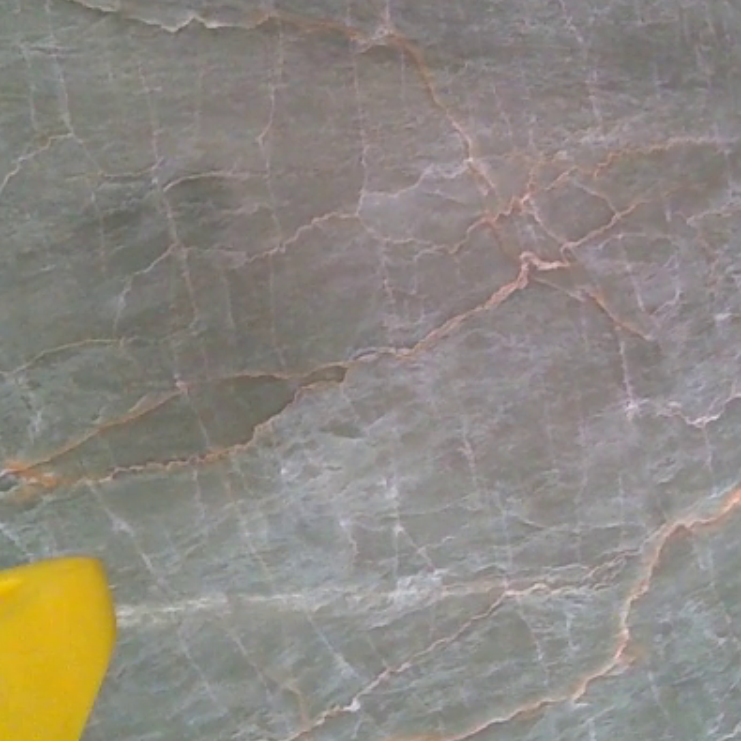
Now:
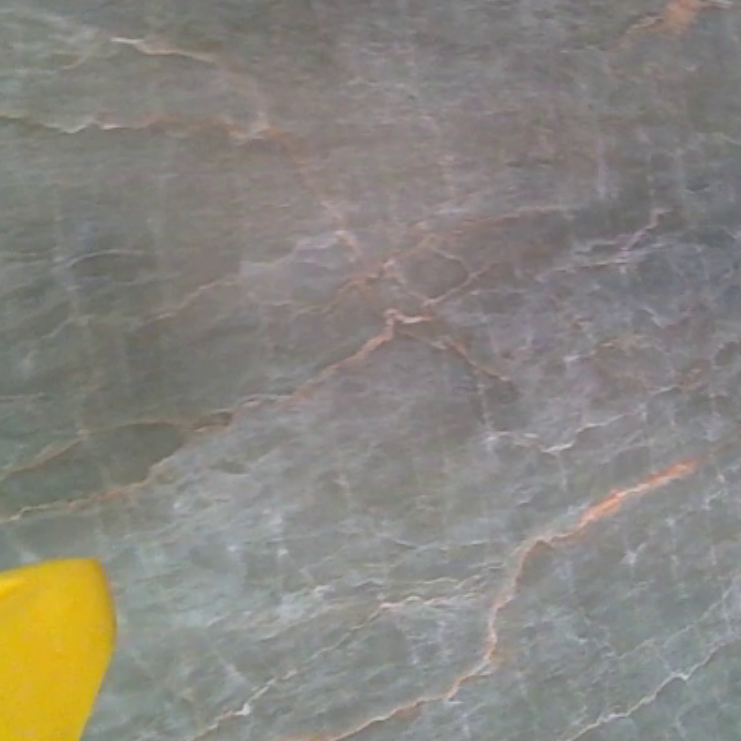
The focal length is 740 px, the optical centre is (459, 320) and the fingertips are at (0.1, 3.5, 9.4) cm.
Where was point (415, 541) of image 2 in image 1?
[544, 522]
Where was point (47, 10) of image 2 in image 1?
out of view
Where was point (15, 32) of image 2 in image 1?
out of view
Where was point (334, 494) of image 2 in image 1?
[457, 464]
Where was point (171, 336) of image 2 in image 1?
[280, 276]
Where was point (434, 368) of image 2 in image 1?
[571, 322]
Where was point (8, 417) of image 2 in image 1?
[99, 363]
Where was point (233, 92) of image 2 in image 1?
out of view
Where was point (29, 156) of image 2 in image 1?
[123, 57]
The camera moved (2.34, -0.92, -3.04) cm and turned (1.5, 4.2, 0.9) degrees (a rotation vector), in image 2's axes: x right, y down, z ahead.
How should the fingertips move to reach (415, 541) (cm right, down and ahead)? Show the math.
Same point in image 1: (544, 522)
Lens distortion: small
With the camera's turn undone = (544, 522) rotated by (-1.5, -4.2, -0.9) degrees = (493, 541)
Disparity in x = 493 - 415 = 78 px
Pixels from centre = 493 - 459 = 34 px
Depth = (focal length * move right - pixels from centre * move ahead) / disparity = (740 * 2.34 - 34 * (-3.04)) / 78 = (1731.6 - (-103.36)) / 78 = 1834.96 / 78 = 23.5 cm
Right of the camera = (x - centre x) * depth / focal length = (415 - 459) * 23.5 / 740 = -1.4 cm
Down from the camera = (y - centre y) * depth / focal length = (541 - 320) * 23.5 / 740 = 7.0 cm
Offset = (right, down, depth) - fingertips = (-1.4, 7.0, 23.5) - (0.1, 3.5, 9.4) = (-1.5, 3.5, 14.1) cm
Between the fingers? no
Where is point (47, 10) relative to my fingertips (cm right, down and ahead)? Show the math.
Same point in image 1: out of view, so can't triangulate
Depth ~ 17.6 cm
Right of the camera ~ -9.9 cm
Down from the camera ~ -7.5 cm
Offset = (right, down, depth) - fingertips = (-9.9, -7.5, 17.6) - (0.1, 3.5, 9.4) = (-10.0, -11.0, 8.2) cm
Between the fingers? no
